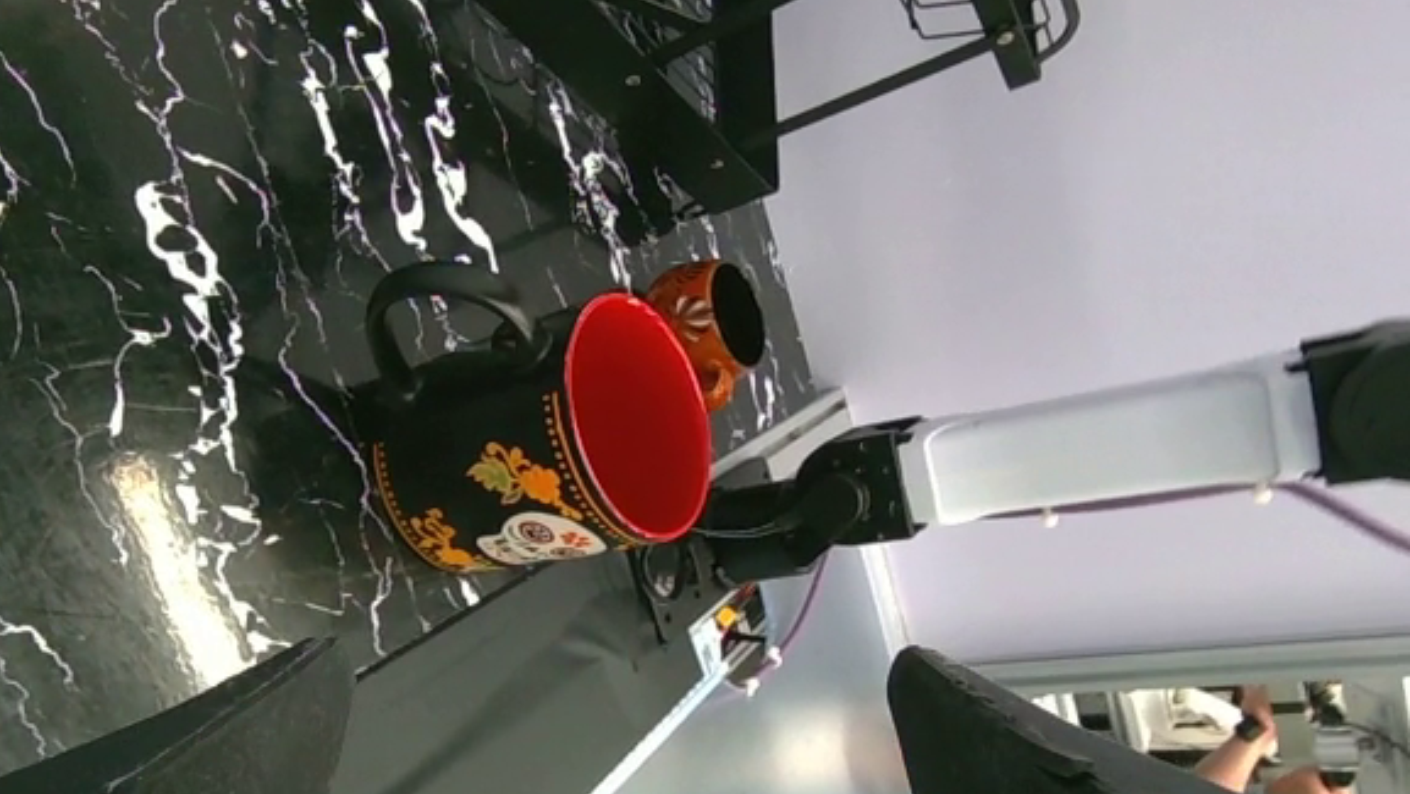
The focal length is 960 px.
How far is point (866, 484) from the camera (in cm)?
53.6
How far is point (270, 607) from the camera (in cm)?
36.5
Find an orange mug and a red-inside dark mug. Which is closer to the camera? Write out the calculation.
Orange mug: at (707, 301), depth ≈ 57.5 cm
Red-inside dark mug: at (555, 440), depth ≈ 35.8 cm
Depths: 35.8 < 57.5
Answer: red-inside dark mug
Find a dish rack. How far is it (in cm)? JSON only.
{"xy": [631, 1], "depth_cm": 49.8}
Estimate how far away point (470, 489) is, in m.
0.388
